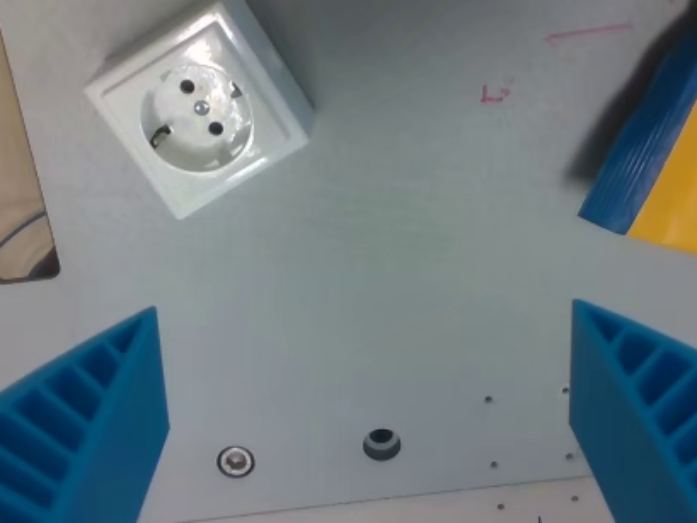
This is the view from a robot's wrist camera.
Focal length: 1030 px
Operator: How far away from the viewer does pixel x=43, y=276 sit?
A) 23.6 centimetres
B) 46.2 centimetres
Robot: B)
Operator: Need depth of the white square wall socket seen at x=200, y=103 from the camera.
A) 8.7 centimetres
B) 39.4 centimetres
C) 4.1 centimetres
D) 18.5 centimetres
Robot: B)
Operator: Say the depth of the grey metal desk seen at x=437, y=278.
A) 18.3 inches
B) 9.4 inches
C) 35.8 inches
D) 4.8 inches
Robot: A)
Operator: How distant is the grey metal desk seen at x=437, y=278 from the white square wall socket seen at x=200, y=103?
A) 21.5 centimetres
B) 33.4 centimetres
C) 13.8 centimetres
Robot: C)
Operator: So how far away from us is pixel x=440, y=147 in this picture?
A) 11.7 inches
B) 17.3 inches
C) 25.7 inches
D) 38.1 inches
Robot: B)
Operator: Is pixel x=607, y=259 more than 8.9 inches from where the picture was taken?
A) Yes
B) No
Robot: A)
